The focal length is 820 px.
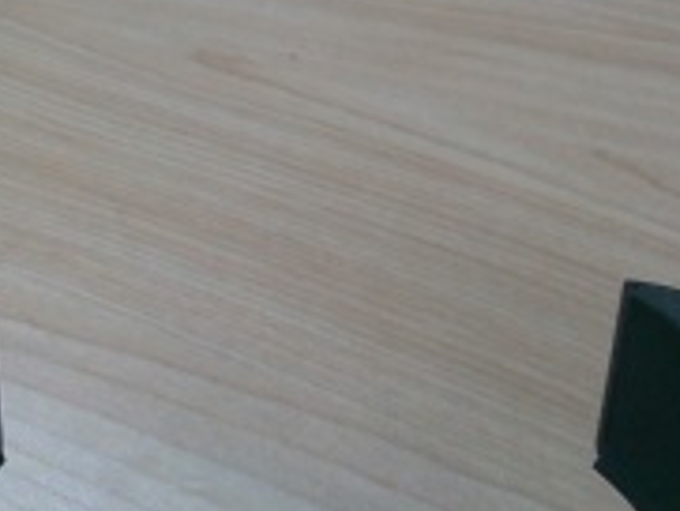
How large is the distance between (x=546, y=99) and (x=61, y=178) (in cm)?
13.1

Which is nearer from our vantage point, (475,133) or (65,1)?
(475,133)

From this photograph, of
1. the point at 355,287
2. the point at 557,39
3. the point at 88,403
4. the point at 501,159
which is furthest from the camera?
the point at 557,39

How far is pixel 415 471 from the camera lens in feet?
0.53

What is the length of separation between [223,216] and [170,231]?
0.01 meters

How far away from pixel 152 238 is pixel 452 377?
0.08 metres

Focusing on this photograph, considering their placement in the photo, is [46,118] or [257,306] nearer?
[257,306]

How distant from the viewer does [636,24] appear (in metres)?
0.25

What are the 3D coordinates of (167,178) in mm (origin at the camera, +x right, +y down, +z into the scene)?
(-46, -20, 210)

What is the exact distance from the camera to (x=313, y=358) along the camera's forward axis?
6.93 inches

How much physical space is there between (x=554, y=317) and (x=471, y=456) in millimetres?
39

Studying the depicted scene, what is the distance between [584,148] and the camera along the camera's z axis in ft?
0.71

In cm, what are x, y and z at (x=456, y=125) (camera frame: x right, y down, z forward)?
(3.0, -3.4, 22.2)

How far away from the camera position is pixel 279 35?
248 mm

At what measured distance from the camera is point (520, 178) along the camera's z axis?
0.688ft

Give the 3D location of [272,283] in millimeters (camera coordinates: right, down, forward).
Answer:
(-16, 7, 189)

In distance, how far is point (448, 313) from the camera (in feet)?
0.60

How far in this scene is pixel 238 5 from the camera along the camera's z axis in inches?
10.15

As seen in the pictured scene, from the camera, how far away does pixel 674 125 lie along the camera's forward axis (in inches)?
8.71

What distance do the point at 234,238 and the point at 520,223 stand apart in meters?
0.07

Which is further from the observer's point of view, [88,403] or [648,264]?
[648,264]

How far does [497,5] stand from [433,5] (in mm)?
19

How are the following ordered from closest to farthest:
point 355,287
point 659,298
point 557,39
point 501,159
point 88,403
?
point 659,298, point 88,403, point 355,287, point 501,159, point 557,39
